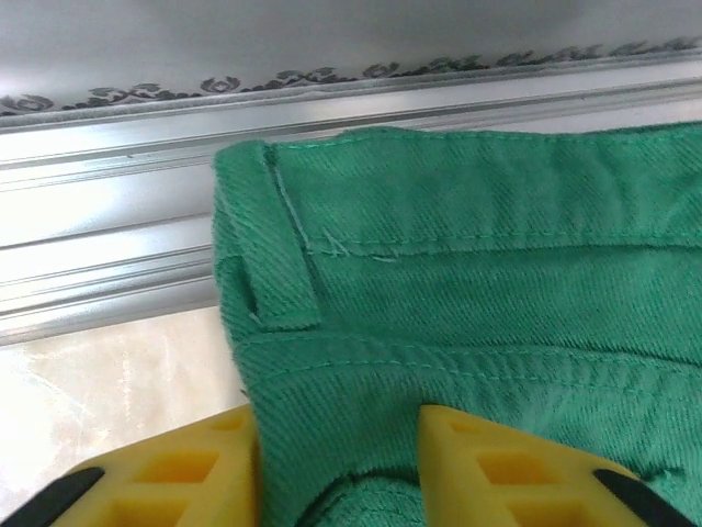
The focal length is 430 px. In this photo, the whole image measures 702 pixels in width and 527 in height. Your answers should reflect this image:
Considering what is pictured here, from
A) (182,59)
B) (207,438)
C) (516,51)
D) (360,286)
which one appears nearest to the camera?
(207,438)

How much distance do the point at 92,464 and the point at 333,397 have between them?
0.041m

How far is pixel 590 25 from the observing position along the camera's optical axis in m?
0.159

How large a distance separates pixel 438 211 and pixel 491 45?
9.2 cm

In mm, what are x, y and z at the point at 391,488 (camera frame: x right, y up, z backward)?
(10, -45, -88)

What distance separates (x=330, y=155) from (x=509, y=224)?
1.90 inches

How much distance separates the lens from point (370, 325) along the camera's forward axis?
0.098m

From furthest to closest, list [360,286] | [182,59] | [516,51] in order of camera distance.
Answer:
[516,51] > [182,59] > [360,286]

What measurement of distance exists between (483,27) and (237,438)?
0.147 meters

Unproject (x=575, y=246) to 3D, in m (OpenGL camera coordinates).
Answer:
(0.061, 0.005, -0.113)

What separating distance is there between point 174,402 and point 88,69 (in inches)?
3.83

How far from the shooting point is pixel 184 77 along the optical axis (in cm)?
13.8

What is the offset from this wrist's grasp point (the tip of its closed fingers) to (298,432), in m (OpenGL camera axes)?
(-0.009, 0.004, 0.014)

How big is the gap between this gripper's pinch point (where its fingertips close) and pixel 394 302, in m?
0.029

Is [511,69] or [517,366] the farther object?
[511,69]

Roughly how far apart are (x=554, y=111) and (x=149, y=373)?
0.192m

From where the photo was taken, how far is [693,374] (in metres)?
0.113

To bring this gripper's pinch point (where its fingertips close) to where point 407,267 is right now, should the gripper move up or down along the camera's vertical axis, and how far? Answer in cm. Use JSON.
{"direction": "up", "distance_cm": 3.4}

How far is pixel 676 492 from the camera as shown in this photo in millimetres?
113

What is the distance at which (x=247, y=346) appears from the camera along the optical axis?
0.284 feet

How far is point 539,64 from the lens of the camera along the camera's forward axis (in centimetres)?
18.7

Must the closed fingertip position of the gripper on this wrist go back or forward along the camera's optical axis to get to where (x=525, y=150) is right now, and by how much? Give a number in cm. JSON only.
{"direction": "forward", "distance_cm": 2.6}

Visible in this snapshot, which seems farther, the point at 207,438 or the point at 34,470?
the point at 34,470

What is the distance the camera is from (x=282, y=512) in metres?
0.077

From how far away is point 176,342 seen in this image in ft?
0.377

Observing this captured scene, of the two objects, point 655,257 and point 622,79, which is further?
point 622,79

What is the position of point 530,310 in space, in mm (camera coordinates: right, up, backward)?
(47, -11, -107)
